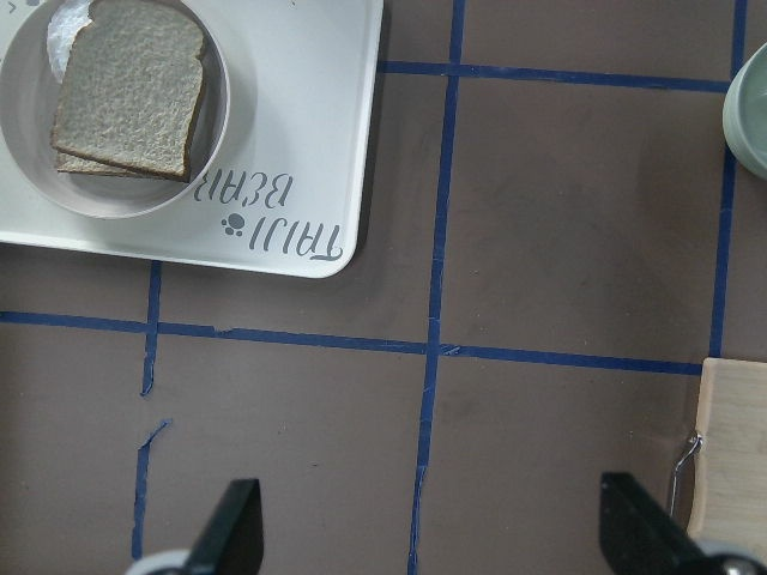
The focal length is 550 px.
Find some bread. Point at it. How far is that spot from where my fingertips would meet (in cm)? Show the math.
Where the fingertips would meet: pixel (428, 492), depth ≈ 16.0 cm
Bread: pixel (132, 86), depth ≈ 44.4 cm
Ahead = object depth - fingertip depth = 44.4 - 16.0 = 28.4 cm
Right of the fingertips ≈ -21.8 cm
Down from the fingertips ≈ -21.9 cm
Distance = sqrt(ahead^2 + right^2 + down^2) = sqrt(28.4^2 + (-21.8)^2 + (-21.9)^2) = 42.0 cm
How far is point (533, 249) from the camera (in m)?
0.47
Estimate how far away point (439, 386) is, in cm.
47.5
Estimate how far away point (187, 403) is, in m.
0.48
